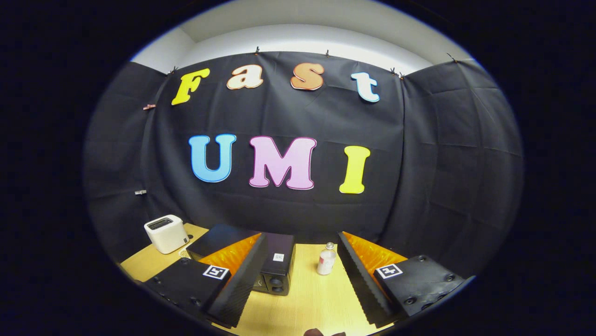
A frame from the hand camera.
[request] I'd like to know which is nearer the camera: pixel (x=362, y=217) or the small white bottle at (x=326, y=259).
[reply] The small white bottle at (x=326, y=259).
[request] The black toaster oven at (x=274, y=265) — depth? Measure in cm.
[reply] About 34.0 cm.
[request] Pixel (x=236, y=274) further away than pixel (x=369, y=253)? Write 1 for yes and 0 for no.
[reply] 0
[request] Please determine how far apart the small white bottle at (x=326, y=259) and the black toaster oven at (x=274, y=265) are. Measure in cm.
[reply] About 18.8 cm.
